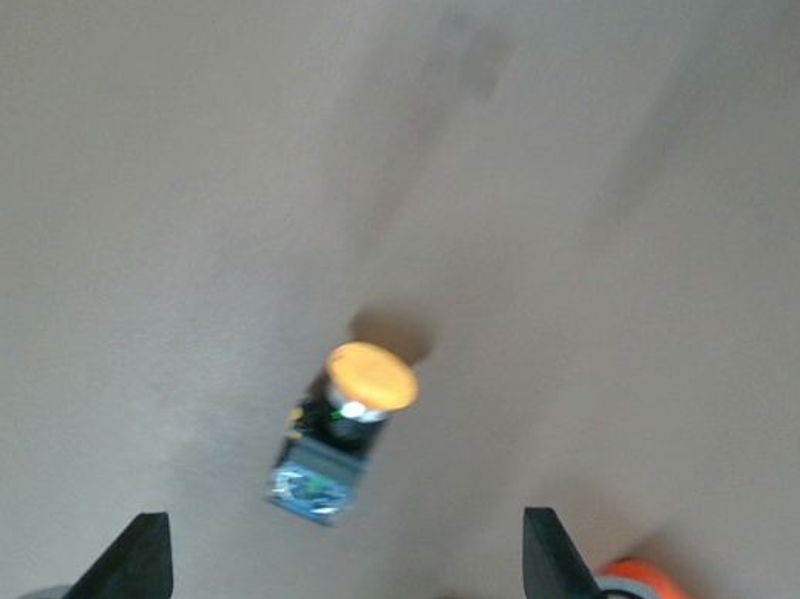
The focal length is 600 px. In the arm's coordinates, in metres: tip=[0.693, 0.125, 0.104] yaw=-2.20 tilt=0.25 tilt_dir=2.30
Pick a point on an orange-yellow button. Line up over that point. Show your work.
Orange-yellow button: pixel (368, 372)
Where the gripper would land: (372, 386)
Error right in the image ≈ -0.002 m
Error up in the image ≈ 0.003 m
Image right, in the arm's axes = (cos(yaw), sin(yaw)) = (cos(-2.20), sin(-2.20)) = (-0.589, -0.808)
Image up, in the arm's axes = (-sin(yaw), cos(yaw)) = (0.808, -0.589)
Move = error right × image right + error up × image up = -0.002 × (-0.589, -0.808) + 0.003 × (0.808, -0.589) = (0.004, 0.000) m
Target = tip + move = (0.693, 0.125) + (0.004, 0.000) = (0.697, 0.125) m
Length of the move = √(0.004² + 0.000²) = 0.004 m
Lined up before the move (within 0.02 m)? 0.004 < 0.02, so yes
